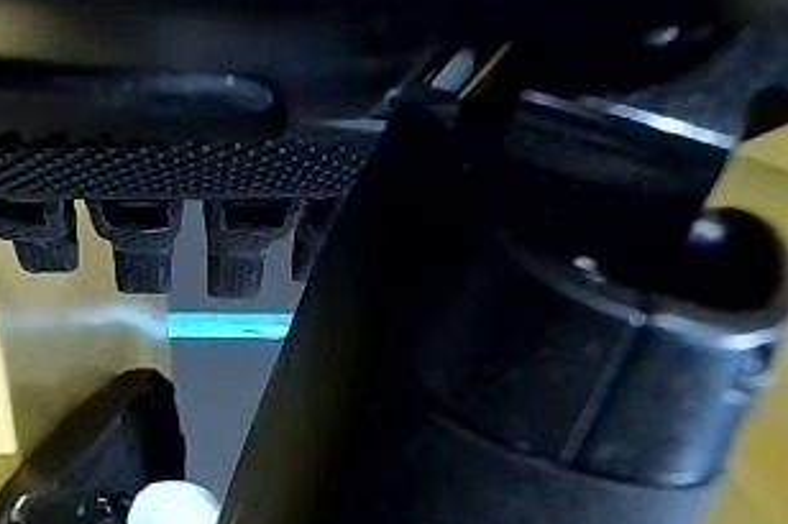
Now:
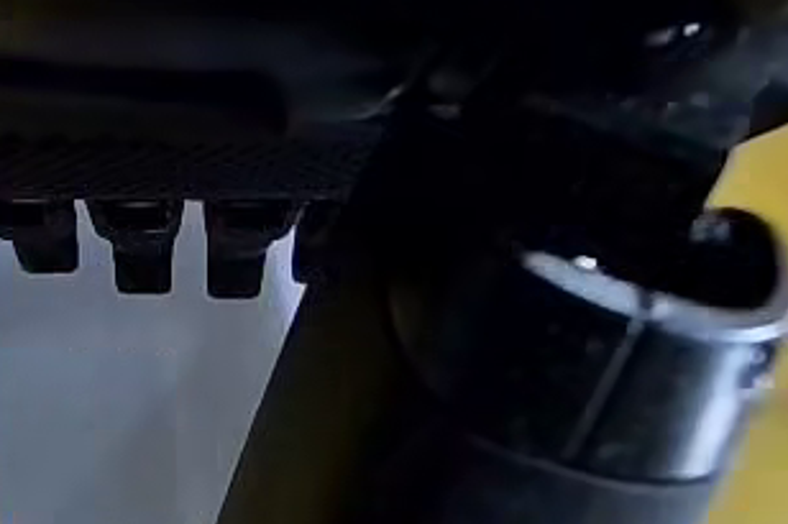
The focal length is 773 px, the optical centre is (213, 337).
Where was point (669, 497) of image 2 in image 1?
on the gripper
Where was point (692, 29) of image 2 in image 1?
on the gripper
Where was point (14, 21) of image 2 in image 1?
on the gripper
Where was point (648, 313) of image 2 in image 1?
on the gripper
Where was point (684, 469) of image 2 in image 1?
on the gripper
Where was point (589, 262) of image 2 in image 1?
on the gripper
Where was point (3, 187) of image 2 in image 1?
on the gripper
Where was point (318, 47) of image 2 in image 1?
on the gripper
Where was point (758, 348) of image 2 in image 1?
on the gripper
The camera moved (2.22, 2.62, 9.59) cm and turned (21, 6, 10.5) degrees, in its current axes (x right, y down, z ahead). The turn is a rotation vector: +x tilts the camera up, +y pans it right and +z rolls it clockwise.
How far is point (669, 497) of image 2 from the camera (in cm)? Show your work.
In image 1: it moves with the camera, so can't triangulate
Depth ≈ 5.9 cm
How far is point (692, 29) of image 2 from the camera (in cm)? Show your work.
In image 1: it moves with the camera, so can't triangulate
Depth ≈ 5.5 cm
